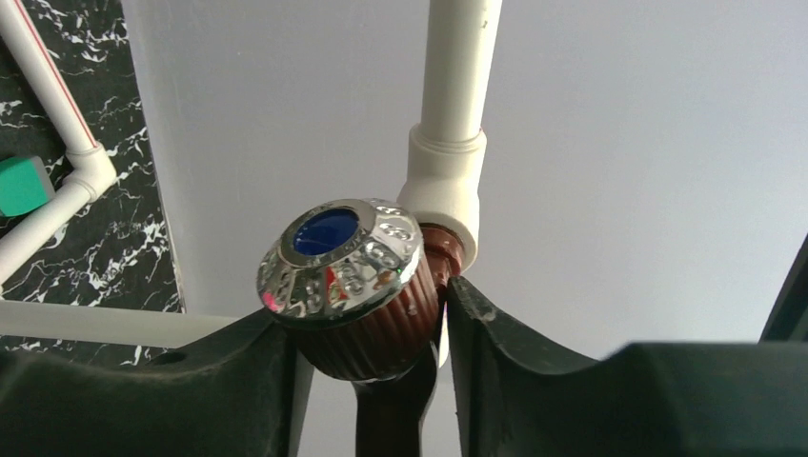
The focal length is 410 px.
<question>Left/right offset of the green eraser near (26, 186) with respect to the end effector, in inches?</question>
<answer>Left by 12.8 inches.</answer>
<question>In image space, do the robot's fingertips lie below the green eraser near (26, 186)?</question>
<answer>Yes.</answer>
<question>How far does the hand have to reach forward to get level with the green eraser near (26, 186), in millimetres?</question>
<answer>186 millimetres.</answer>
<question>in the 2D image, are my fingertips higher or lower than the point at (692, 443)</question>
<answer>Higher.</answer>
